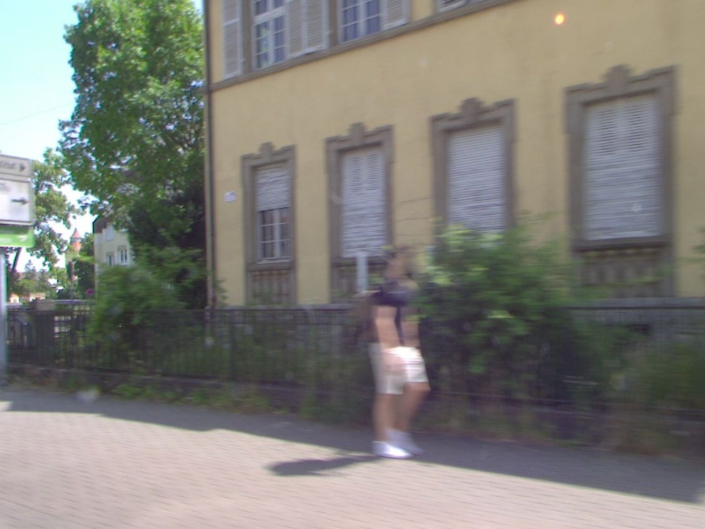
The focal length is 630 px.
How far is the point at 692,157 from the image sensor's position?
8389mm

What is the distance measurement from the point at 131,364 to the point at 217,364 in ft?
5.45

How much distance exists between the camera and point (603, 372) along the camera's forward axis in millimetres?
5918

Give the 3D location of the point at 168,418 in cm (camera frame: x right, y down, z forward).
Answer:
(-220, 178, 766)

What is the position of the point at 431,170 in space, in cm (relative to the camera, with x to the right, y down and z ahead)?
(140, -158, 1098)

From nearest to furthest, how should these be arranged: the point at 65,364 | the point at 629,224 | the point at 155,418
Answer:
1. the point at 155,418
2. the point at 629,224
3. the point at 65,364

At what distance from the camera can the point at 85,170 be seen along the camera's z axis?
2548 centimetres

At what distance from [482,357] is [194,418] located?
3609 mm

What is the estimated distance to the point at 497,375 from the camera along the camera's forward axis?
6290 millimetres

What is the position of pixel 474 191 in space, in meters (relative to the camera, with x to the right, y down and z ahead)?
(2.09, -1.19, 10.61)

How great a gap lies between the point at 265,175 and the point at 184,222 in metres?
9.41

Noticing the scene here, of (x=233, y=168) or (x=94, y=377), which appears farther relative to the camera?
(x=233, y=168)

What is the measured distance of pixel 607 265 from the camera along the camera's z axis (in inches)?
359

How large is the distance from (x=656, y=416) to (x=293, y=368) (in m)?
4.60

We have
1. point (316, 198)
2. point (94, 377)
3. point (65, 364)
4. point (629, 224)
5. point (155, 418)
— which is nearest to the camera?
point (155, 418)

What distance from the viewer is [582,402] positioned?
562 cm

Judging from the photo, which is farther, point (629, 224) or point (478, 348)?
point (629, 224)

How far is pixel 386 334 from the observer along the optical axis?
549 cm

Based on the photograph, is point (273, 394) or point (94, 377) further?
point (94, 377)

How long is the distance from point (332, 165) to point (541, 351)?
7178 millimetres

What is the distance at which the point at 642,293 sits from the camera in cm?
879

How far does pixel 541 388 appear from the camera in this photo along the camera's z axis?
602 centimetres

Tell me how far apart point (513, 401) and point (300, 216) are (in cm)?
754
